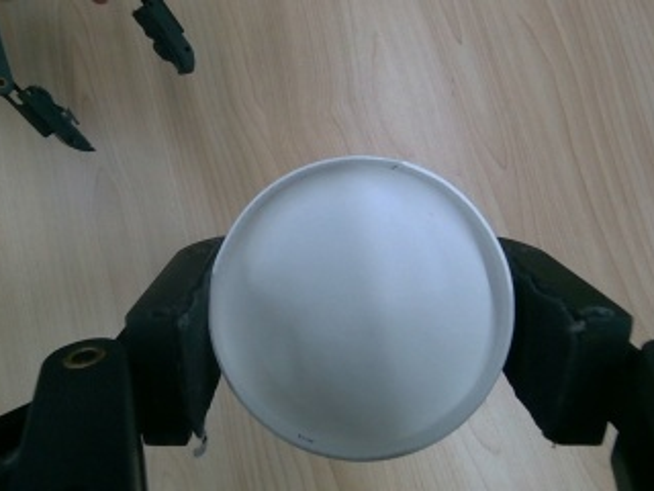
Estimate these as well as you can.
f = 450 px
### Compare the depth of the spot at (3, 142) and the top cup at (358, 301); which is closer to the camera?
The top cup at (358, 301).

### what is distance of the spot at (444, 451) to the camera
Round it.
About 30 cm.

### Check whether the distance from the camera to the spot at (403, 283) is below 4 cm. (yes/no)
No.

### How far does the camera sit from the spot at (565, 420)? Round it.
About 7 cm.

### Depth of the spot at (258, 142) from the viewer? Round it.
About 33 cm.

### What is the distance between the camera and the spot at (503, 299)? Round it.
About 8 cm.

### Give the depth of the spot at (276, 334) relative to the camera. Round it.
About 8 cm.

